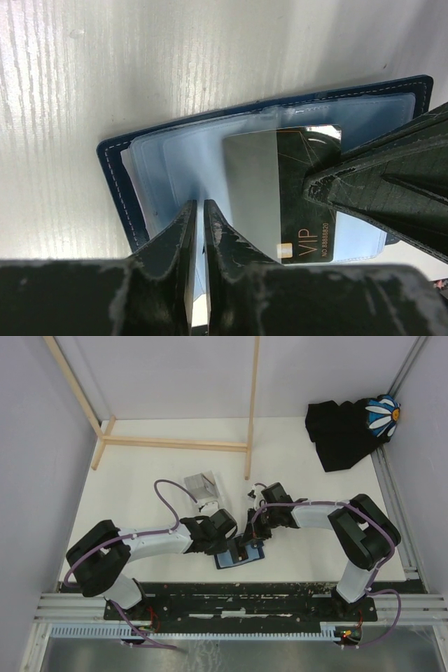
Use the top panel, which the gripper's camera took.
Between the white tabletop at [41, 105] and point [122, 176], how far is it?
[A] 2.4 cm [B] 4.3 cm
[B]
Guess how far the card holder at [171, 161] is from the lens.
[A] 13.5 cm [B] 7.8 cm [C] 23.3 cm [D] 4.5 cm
[A]
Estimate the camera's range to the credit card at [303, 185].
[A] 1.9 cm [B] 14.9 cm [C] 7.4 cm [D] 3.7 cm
[B]
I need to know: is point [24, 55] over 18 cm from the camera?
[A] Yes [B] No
[B]
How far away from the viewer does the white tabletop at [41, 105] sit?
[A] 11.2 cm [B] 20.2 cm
[A]
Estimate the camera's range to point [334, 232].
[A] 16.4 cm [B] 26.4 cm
[A]
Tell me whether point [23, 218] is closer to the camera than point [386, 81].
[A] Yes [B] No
[A]
